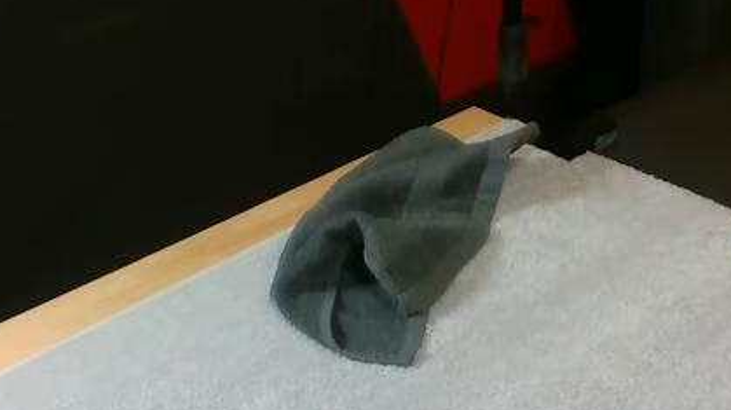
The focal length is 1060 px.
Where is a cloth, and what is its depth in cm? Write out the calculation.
Location: (365, 266)
Endpoints: (340, 181), (468, 259)
Apparent span = √((468 − 340)² + (259 − 181)²) = 150 px
True span ≈ 10.9 cm
Depth = focal length × true span / apparent span = 1060 × 10.9 / 150 = 77.0 cm
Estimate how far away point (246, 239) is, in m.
0.78
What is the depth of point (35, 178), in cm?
110.8
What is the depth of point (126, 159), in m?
1.17
